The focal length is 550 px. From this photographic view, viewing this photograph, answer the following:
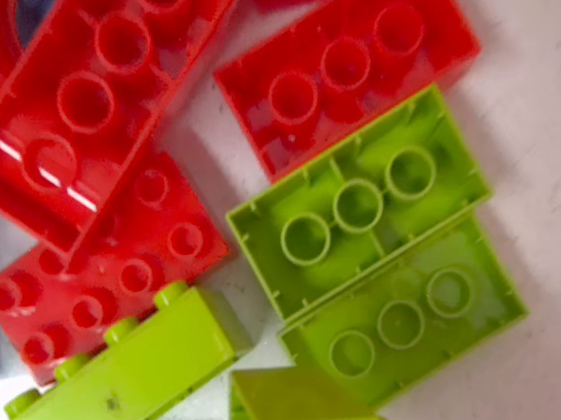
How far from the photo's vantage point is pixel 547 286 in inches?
6.32

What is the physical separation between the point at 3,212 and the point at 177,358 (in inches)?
2.08

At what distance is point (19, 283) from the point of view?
15.2cm

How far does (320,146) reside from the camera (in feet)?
0.538

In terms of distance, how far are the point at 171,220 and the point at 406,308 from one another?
70mm

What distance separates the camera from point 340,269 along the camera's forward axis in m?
0.157

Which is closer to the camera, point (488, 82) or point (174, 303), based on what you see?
point (174, 303)

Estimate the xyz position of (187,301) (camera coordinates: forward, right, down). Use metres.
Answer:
(0.136, -0.023, 0.022)

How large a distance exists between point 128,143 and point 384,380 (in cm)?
9.4

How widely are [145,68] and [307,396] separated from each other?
89 mm

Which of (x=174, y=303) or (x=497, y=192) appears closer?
(x=174, y=303)

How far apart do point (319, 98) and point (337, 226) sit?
1.30 inches

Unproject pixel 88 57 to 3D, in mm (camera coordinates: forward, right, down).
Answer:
(151, -48, -35)

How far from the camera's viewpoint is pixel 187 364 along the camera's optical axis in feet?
0.441

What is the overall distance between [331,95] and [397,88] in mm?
21

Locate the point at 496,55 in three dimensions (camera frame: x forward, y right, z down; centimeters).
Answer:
(17.2, 6.6, -4.3)

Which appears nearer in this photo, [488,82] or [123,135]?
[123,135]

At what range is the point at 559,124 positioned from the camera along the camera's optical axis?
0.167 meters

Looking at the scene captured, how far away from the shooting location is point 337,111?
0.529 ft

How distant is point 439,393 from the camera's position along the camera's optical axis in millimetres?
160

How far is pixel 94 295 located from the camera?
0.149 metres
